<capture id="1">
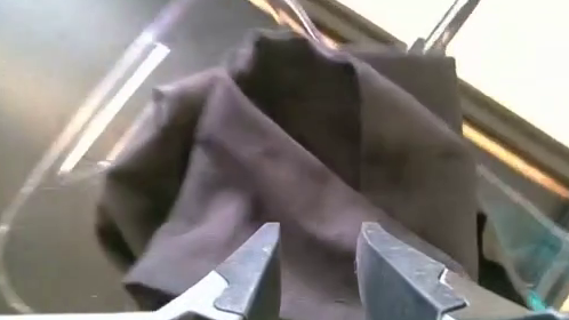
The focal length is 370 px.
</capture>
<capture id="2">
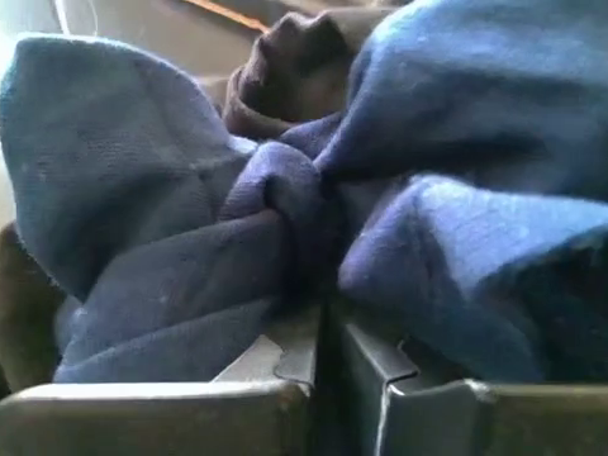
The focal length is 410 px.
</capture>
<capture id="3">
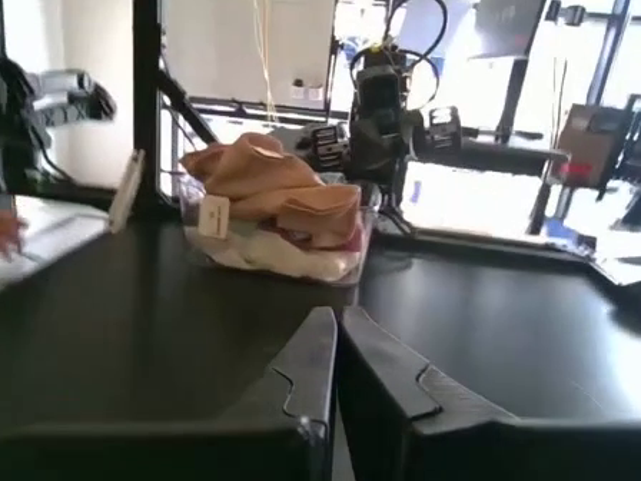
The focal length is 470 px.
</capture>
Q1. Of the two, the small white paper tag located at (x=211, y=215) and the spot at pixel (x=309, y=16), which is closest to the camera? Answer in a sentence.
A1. Looking at the small white paper tag located at (x=211, y=215) and the spot at pixel (x=309, y=16), what sits nearer the lens is the small white paper tag located at (x=211, y=215).

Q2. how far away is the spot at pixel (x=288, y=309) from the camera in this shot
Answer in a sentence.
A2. The spot at pixel (x=288, y=309) lies at roughly 20.2 inches from the camera.

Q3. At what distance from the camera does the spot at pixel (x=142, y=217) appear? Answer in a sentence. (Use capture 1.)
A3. The spot at pixel (x=142, y=217) sits 6.8 inches from the camera.

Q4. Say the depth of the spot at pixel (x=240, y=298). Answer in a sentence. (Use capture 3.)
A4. The spot at pixel (x=240, y=298) appears at a camera distance of 20.7 inches.

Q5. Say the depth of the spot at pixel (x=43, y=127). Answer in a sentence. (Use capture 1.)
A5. The spot at pixel (x=43, y=127) has a depth from the camera of 10.3 inches.

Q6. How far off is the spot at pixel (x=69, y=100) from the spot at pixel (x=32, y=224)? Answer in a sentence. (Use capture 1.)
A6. The Euclidean distance from the spot at pixel (x=32, y=224) to the spot at pixel (x=69, y=100) measures 3.6 inches.

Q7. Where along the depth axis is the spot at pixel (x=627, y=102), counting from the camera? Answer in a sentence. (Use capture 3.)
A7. Seen from the camera, the spot at pixel (x=627, y=102) lies at a depth of 80.7 inches.

